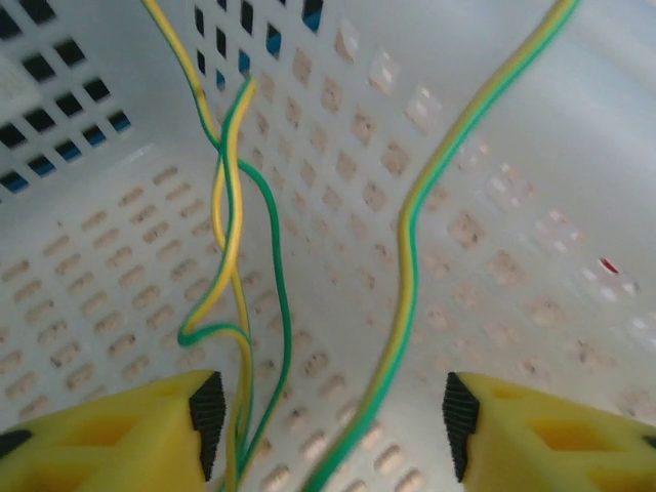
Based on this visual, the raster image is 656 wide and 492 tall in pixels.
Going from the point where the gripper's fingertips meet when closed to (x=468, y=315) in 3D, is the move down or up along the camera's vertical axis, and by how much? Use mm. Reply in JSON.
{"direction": "up", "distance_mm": 19}

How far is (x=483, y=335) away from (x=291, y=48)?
77mm

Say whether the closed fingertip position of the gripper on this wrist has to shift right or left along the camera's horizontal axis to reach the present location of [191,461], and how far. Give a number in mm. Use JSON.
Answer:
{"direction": "left", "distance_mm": 28}

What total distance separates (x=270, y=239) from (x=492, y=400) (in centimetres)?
9.4

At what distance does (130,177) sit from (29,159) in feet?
0.107

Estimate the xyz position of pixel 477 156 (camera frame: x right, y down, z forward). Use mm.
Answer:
(25, -15, 66)

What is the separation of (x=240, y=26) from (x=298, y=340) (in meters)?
0.097

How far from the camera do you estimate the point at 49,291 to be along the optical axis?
0.141 m

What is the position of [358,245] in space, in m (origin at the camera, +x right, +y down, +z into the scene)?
(0.008, 0.000, 0.110)

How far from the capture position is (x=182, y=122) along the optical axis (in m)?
0.152

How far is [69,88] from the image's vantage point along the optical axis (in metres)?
0.131

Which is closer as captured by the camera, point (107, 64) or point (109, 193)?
point (107, 64)

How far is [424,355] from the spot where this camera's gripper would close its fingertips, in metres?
0.033

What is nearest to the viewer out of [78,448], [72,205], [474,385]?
[78,448]

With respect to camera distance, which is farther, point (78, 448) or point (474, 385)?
point (474, 385)

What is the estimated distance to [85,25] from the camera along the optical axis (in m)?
0.122

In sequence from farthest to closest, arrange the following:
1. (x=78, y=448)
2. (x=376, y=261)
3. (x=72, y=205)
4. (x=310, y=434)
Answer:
(x=72, y=205)
(x=310, y=434)
(x=376, y=261)
(x=78, y=448)

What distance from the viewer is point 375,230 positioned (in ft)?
0.328

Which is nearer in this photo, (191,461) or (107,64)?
(191,461)

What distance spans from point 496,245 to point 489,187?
0.039 feet

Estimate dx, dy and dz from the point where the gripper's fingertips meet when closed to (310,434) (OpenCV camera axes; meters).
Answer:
(-0.007, 0.027, 0.036)

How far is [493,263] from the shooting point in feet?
0.249

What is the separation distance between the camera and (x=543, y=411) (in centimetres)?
7.1

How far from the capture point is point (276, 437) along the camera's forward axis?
0.421ft

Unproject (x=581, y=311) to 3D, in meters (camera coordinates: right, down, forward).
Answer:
(0.042, 0.011, 0.066)

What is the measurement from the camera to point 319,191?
111 mm
